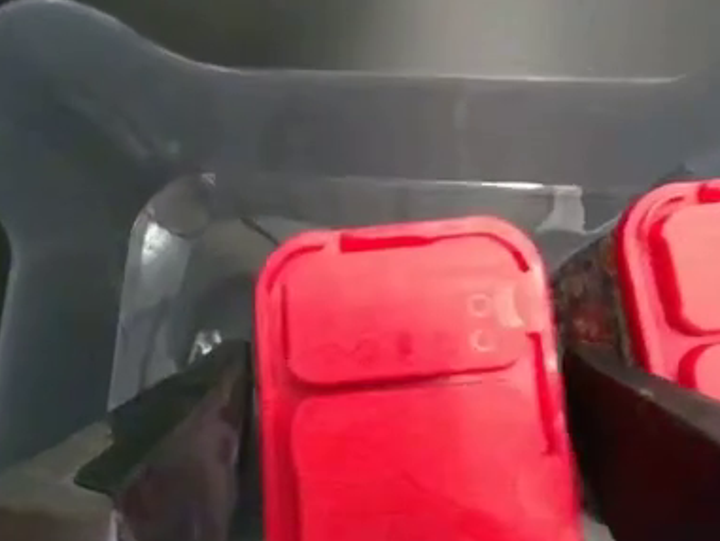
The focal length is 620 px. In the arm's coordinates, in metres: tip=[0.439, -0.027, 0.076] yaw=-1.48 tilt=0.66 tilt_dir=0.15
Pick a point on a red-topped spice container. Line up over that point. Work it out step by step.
Red-topped spice container: at (414, 390)
Where the gripper would land: (411, 369)
Gap right in the image ≈ -0.001 m
Gap up in the image ≈ -0.006 m
Image right, in the arm's axes = (cos(yaw), sin(yaw)) = (cos(-1.48), sin(-1.48)) = (0.091, -0.996)
Image up, in the arm's axes = (-sin(yaw), cos(yaw)) = (0.996, 0.091)
Move = gap right × image right + gap up × image up = -0.001 × (0.091, -0.996) + (-0.006) × (0.996, 0.091) = (-0.006, 0.000) m
Target = tip + move = (0.439, -0.027) + (-0.006, 0.000) = (0.433, -0.027) m
Length of the move = √((-0.006)² + 0.000²) = 0.006 m
Already lined up (within 0.02 m)? 0.006 < 0.02, so yes
